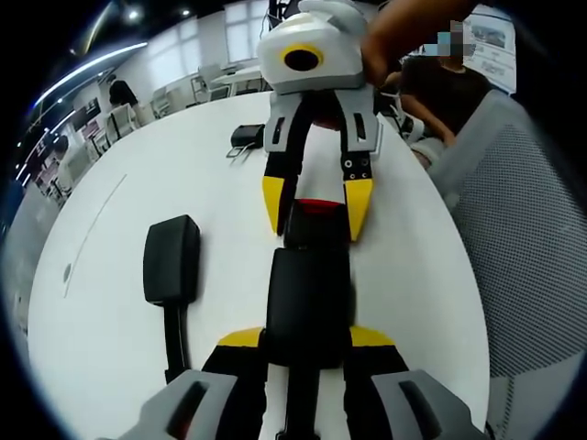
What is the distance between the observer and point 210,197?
0.200 meters

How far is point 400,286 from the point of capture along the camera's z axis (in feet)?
0.443

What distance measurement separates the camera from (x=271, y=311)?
101 mm

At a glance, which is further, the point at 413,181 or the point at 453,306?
the point at 413,181

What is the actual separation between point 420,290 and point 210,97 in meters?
2.294

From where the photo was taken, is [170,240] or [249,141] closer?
[170,240]

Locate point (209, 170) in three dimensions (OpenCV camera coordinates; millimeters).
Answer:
(-127, -87, 234)

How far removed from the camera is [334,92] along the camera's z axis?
0.438 ft

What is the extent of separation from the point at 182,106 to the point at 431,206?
14.406 ft

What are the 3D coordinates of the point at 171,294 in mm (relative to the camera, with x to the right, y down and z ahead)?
(-98, 46, 115)

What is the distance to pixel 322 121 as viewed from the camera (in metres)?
0.176

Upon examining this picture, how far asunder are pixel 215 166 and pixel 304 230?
178mm

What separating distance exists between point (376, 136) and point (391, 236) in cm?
8.8

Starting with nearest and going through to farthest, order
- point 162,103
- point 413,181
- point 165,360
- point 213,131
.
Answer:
1. point 165,360
2. point 413,181
3. point 213,131
4. point 162,103

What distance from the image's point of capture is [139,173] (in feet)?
0.855

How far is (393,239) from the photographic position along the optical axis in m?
0.160

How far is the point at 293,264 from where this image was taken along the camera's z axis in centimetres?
11.4

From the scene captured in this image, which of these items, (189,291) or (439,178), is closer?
(189,291)

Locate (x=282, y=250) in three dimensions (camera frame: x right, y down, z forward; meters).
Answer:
(-0.012, 0.011, 0.120)

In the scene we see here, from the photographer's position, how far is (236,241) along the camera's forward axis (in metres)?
0.164

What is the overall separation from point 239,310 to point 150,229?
110 millimetres

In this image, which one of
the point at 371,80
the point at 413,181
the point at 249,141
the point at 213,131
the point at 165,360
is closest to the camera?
the point at 165,360

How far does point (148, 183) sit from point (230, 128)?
0.605 feet
